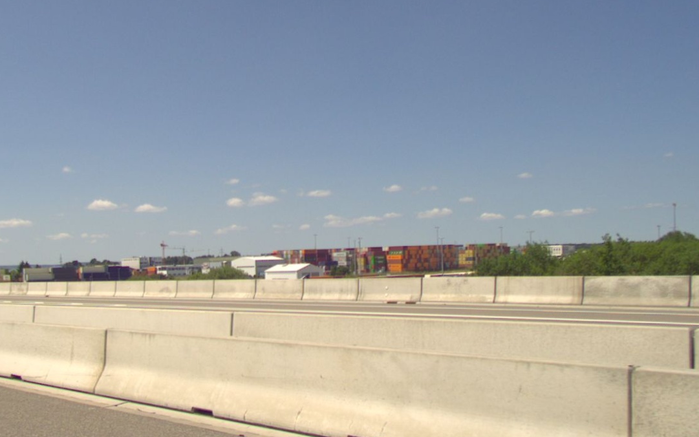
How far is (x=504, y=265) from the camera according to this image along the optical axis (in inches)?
3017

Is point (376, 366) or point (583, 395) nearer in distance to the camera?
point (583, 395)

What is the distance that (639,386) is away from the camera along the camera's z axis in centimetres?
457

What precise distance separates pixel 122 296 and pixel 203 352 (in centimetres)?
4006

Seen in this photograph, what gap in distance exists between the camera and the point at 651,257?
250 feet

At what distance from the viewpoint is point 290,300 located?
34.8m

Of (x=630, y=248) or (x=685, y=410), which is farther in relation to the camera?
(x=630, y=248)

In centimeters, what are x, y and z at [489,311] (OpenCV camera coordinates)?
(514, 347, 2522)

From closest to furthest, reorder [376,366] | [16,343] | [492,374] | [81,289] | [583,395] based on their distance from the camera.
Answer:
[583,395]
[492,374]
[376,366]
[16,343]
[81,289]

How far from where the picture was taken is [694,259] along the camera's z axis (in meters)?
70.3

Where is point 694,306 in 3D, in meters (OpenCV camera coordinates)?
(11.63, 3.03, 24.11)

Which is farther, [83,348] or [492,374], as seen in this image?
[83,348]

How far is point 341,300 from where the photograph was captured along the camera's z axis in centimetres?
3300

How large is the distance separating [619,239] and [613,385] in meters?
80.6

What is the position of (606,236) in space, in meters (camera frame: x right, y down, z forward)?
(26.75, 2.18, 73.89)

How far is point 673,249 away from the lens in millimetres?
74427

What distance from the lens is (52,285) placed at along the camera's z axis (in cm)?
5023

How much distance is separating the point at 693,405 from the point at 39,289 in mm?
55169

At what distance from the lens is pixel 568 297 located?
26861 mm

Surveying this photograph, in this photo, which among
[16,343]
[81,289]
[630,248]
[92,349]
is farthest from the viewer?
[630,248]

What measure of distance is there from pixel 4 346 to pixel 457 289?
75.0 feet

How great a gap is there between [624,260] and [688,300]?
55716 millimetres

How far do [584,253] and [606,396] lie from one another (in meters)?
80.1
